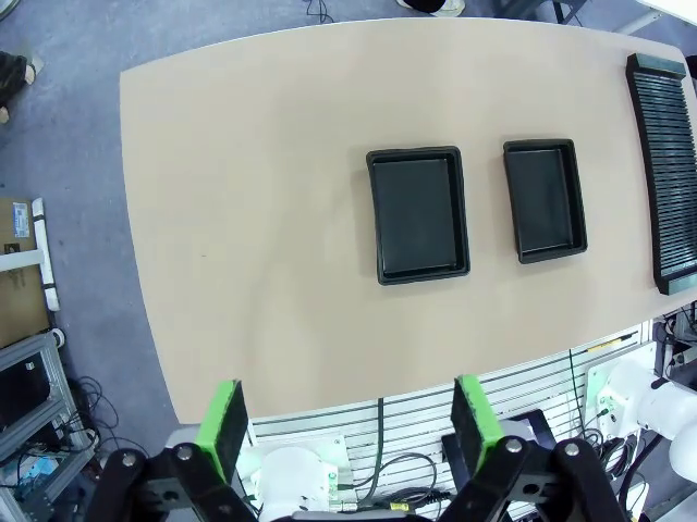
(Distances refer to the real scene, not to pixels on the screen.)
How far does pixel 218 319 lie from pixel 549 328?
1.808ft

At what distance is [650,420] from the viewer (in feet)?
2.028

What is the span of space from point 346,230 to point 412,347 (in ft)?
0.687

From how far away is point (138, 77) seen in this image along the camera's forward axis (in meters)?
0.515

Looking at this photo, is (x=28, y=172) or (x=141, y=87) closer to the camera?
(x=141, y=87)

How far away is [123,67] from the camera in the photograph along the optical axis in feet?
4.169

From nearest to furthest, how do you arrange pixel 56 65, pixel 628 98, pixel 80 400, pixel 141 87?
pixel 141 87, pixel 628 98, pixel 56 65, pixel 80 400

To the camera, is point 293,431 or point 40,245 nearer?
point 293,431

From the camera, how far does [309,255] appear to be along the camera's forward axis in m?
0.570

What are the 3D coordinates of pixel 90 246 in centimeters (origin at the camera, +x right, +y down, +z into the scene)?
(-106.7, -7.9, 138.1)

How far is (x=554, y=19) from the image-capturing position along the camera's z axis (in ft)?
4.634

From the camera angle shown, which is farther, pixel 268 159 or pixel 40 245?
pixel 40 245

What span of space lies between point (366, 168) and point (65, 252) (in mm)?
1481

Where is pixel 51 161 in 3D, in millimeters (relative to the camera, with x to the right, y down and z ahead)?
(-1276, -447, 1300)

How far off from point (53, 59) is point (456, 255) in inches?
72.96

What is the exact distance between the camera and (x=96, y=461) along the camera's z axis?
1.478 metres

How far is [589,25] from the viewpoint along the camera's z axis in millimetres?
1454

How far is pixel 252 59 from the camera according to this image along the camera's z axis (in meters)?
0.528

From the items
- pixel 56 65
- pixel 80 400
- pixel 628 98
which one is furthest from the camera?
pixel 80 400

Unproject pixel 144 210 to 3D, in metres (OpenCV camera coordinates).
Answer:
(-0.313, -0.084, 0.543)

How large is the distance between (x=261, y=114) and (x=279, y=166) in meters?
0.085

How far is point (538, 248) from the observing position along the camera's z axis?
1.951 ft

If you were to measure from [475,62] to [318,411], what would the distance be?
2.280 feet
